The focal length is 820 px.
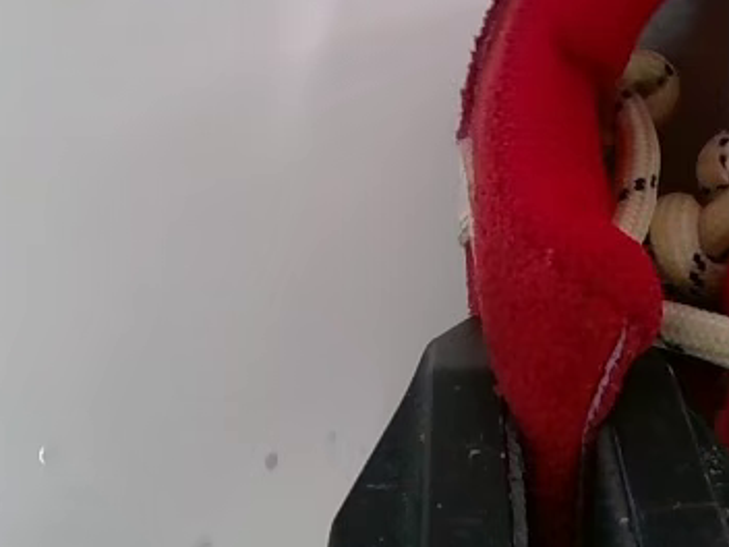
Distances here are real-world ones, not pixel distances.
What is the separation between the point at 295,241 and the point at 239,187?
1.2 centimetres

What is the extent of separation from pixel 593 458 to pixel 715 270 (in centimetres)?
2.9

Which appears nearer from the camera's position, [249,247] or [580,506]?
[580,506]

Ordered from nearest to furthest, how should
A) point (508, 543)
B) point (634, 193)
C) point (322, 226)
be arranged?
point (508, 543), point (634, 193), point (322, 226)

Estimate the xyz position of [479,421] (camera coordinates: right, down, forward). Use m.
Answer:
(0.010, 0.012, 0.066)

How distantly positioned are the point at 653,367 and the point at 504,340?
1.6cm

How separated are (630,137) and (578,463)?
3.8 cm

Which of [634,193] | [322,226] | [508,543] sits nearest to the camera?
[508,543]

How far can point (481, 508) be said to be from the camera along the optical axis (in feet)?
0.20

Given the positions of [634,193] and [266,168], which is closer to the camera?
[634,193]

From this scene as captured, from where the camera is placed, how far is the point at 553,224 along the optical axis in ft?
0.21

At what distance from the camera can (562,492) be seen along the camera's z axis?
67 millimetres

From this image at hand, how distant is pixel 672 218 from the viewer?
85 mm

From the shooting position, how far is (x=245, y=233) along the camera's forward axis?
0.391 ft

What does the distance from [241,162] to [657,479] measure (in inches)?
3.12

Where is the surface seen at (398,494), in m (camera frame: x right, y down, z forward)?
(0.003, 0.017, 0.063)

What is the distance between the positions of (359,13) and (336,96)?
13 mm

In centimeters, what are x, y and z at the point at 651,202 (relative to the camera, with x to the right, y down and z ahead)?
(3.1, -0.8, 8.4)

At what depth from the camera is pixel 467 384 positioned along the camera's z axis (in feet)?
0.23

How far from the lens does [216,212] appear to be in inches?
4.75

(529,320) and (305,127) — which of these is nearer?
(529,320)

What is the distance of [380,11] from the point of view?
12.0 centimetres

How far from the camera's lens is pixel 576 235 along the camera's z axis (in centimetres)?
6.4
